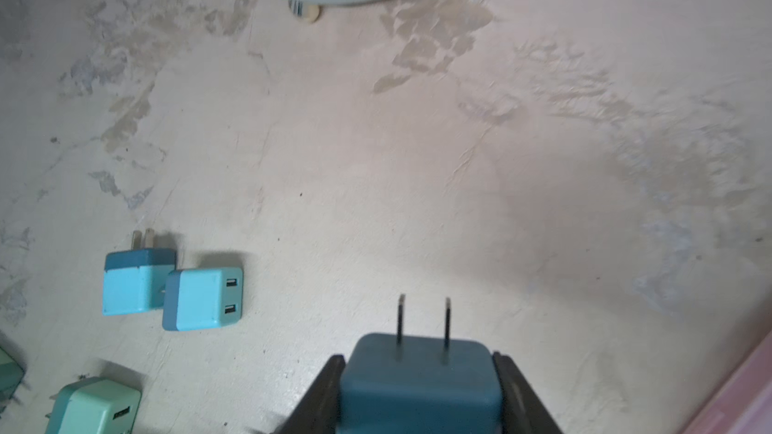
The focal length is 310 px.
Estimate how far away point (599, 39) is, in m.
0.247
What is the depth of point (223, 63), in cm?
29.8
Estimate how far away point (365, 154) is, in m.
0.259
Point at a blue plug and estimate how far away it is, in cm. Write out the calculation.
Pixel: (137, 269)
Edges: (138, 312), (140, 234)
Size in pixels = √((140 − 138)² + (312 − 234)²) = 78 px
Physical size ≈ 6.5 cm
Depth = focal length × physical size / size in pixels = 310 × 6.5 / 78 = 25.8 cm
